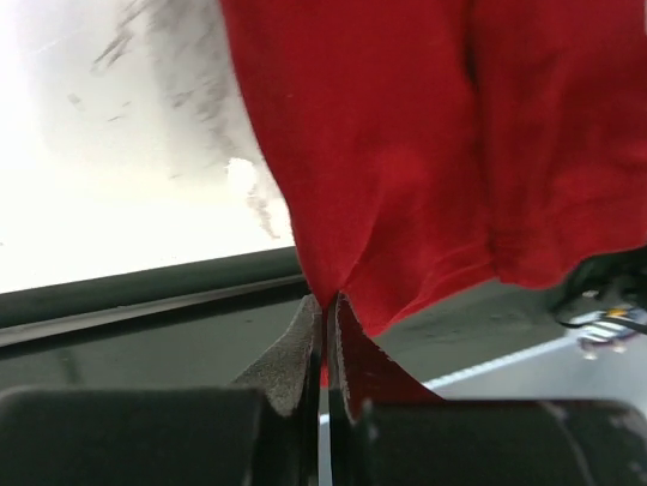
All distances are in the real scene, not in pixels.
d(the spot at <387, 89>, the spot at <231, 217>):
3.6 inches
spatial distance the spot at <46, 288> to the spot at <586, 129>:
10.1 inches
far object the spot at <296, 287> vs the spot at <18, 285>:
the spot at <296, 287>
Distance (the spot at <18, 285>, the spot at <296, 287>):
5.2 inches
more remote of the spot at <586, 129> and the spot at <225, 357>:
the spot at <225, 357>
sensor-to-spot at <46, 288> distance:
8.1 inches
